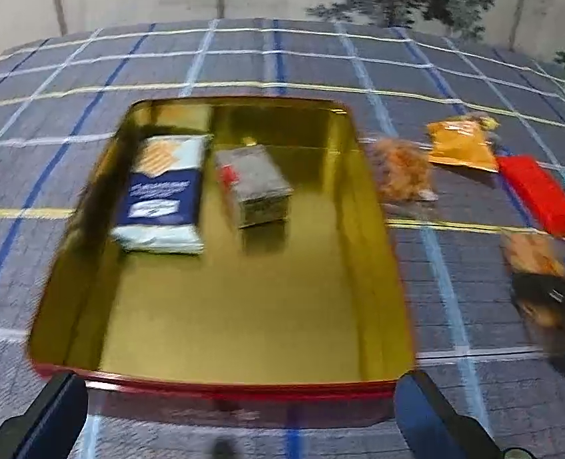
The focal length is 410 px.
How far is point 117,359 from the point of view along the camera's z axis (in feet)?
0.667

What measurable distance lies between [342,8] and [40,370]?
1.201 metres

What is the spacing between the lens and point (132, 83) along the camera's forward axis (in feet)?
1.452

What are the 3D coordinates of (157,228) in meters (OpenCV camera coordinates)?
(-0.079, -0.001, 0.252)

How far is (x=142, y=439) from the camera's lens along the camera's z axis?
17.4cm

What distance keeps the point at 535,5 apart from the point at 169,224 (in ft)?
4.849

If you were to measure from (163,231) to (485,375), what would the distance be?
217 millimetres

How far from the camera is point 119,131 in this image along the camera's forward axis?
28.0 cm

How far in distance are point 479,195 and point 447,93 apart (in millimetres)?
203

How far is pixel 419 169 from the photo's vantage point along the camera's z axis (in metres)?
0.312

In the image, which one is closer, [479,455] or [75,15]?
[479,455]

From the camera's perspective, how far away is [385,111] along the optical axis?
0.417 metres

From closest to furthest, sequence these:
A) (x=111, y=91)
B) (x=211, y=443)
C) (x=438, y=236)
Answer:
1. (x=211, y=443)
2. (x=438, y=236)
3. (x=111, y=91)

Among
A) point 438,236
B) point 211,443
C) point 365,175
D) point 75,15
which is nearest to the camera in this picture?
point 211,443

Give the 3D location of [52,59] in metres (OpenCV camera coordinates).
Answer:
(-0.349, -0.274, 0.528)

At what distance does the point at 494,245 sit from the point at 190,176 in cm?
23.4

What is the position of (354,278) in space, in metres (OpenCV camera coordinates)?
(0.045, 0.030, 0.253)

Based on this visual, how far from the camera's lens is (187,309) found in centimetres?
23.0

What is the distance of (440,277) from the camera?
26.0cm

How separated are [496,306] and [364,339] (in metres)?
0.101

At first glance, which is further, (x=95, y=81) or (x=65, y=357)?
(x=95, y=81)

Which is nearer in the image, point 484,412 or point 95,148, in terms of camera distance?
point 484,412

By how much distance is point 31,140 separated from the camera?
1.173ft
